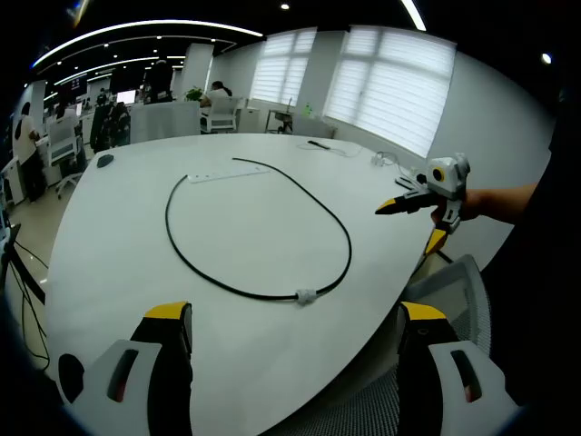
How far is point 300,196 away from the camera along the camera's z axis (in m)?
0.592

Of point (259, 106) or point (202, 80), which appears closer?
point (259, 106)

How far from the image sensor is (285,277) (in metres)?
0.328

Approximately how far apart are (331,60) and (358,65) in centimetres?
57.3

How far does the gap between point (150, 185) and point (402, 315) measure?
628mm

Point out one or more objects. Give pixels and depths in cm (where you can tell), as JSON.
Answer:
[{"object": "cable gland", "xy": [306, 294]}, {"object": "white table", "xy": [137, 236], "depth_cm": 29.8}]

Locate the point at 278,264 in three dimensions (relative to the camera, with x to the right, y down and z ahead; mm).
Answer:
(-29, 84, 349)

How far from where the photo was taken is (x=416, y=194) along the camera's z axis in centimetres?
32.2

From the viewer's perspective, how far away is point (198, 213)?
0.411 meters

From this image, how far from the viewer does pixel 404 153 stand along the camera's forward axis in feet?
6.774

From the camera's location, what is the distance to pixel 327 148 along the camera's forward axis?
4.334ft

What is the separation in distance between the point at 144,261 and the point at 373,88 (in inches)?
119.06

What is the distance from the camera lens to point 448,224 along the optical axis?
10.02 inches

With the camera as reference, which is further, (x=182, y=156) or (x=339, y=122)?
(x=339, y=122)

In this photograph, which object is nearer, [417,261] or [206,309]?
[206,309]

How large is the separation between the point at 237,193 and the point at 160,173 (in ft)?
0.978

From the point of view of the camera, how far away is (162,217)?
36.4 cm

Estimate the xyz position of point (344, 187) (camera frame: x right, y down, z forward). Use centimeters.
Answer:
(20.5, -12.9, 74.9)
